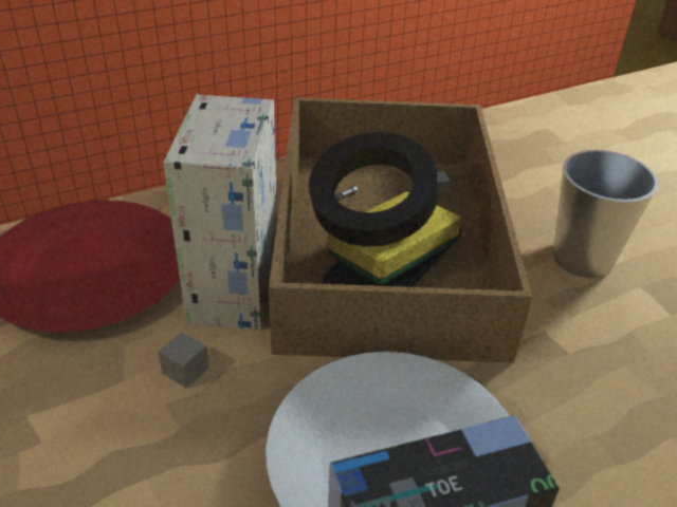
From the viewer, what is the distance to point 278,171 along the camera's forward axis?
80.8cm

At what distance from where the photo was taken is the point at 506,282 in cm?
61.6

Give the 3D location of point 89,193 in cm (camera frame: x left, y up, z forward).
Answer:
(36.4, 8.7, 107.7)

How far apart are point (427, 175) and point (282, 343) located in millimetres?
194

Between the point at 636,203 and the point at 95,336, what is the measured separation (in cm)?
46.8

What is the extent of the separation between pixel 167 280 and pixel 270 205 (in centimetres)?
11.5

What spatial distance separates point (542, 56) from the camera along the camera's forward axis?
1.340m

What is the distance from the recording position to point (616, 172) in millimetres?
681

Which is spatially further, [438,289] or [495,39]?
[495,39]

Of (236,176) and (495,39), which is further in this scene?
(495,39)

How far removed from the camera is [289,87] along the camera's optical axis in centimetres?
112.7

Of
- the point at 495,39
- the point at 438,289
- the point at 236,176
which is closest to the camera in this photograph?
the point at 236,176

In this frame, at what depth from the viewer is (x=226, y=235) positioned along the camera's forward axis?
0.557 meters

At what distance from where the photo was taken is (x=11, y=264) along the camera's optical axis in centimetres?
66.0

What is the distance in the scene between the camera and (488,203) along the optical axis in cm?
70.1

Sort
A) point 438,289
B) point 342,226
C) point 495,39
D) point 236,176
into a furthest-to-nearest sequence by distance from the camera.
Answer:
point 495,39 → point 342,226 → point 438,289 → point 236,176

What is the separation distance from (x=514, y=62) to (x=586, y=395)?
0.877m

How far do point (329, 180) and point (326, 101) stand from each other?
0.156m

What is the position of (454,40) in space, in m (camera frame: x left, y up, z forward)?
(-0.194, 0.356, 1.223)

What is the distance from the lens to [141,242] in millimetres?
697

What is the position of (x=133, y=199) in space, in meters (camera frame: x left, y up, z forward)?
(0.212, 0.056, 0.760)

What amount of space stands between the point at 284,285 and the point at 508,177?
36.2 centimetres
